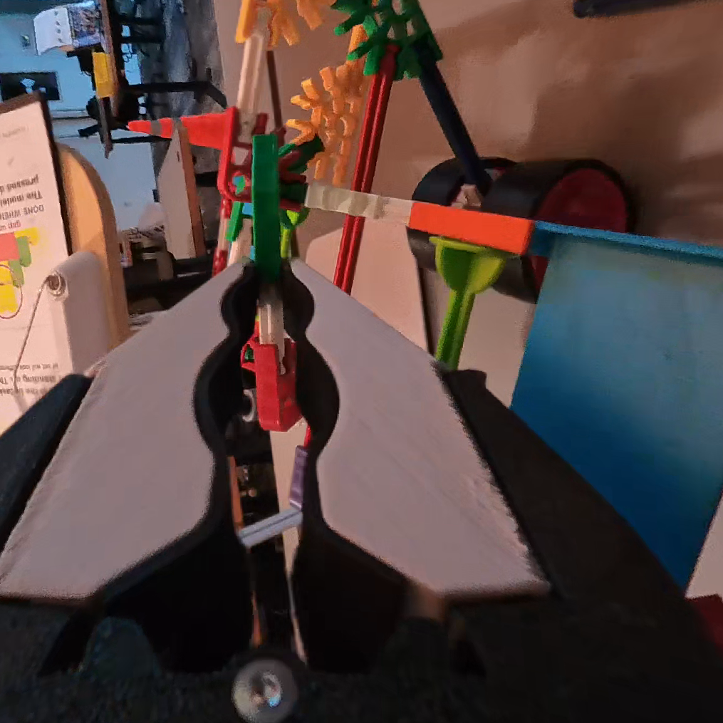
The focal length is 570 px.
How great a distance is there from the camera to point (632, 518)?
0.352 feet

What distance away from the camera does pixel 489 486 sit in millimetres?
80

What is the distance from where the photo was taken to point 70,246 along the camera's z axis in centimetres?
25.9

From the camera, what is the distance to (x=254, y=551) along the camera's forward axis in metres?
1.94

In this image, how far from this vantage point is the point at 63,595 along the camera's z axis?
60mm

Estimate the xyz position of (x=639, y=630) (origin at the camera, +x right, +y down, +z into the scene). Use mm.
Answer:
(28, 27, 67)

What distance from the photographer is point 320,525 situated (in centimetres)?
7.3

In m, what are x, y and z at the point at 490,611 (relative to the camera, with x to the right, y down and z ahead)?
(0.013, 0.026, 0.066)

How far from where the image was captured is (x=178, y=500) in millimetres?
72

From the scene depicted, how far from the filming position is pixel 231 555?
0.08 m

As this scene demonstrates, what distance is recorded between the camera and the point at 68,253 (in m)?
0.26

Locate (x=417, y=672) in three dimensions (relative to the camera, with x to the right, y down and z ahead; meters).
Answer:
(0.004, 0.030, 0.059)
